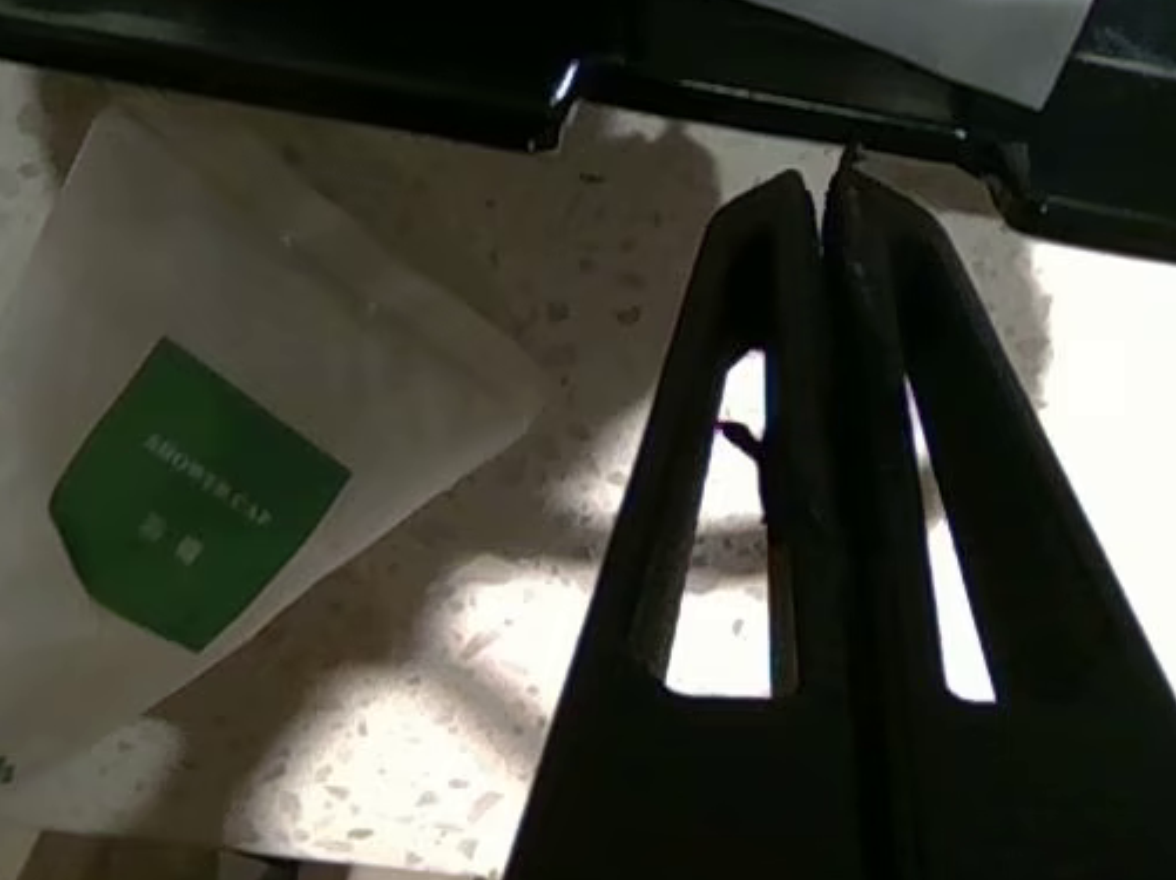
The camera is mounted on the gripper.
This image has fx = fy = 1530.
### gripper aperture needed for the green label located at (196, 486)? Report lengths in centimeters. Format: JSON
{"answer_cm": 3}

